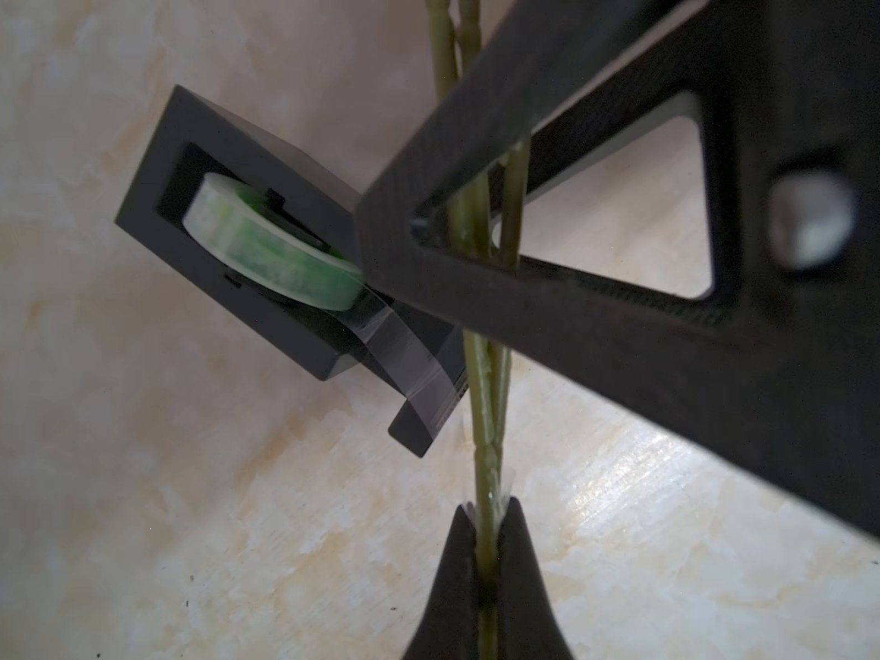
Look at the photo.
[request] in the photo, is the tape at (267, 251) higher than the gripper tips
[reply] yes
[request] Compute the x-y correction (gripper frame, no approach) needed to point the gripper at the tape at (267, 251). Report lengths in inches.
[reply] 2.1 inches to the left, then 2.4 inches up
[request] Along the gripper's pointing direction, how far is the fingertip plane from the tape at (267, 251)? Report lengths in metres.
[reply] 0.026 metres
